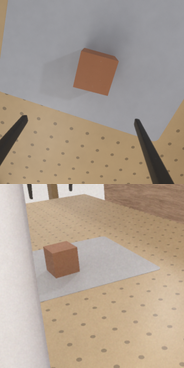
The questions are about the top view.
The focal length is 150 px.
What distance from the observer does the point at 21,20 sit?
236 mm

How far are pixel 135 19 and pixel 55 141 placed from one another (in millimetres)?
271

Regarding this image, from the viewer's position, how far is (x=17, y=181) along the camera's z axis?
362mm

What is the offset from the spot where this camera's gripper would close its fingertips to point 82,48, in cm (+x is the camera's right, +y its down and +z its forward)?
(-0.8, -9.3, 13.1)

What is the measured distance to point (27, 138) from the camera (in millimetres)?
316

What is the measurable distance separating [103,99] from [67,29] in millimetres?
133

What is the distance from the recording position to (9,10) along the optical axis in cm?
23.2

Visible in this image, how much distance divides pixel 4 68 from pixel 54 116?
0.121 metres

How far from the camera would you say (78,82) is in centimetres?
21.4

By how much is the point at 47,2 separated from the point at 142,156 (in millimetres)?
335

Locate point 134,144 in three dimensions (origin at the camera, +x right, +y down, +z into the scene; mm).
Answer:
(88, 109, 312)

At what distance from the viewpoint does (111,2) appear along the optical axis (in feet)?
0.730

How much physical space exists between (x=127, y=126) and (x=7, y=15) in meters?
0.278

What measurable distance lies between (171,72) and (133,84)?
0.067m

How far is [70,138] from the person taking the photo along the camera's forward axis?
312 millimetres

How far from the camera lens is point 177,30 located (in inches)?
9.13

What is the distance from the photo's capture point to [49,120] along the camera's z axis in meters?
0.299

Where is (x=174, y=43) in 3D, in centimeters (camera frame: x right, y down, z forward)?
(13.1, -7.8, 23.8)

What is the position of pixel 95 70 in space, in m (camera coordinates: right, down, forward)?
(0.004, -0.030, 0.207)
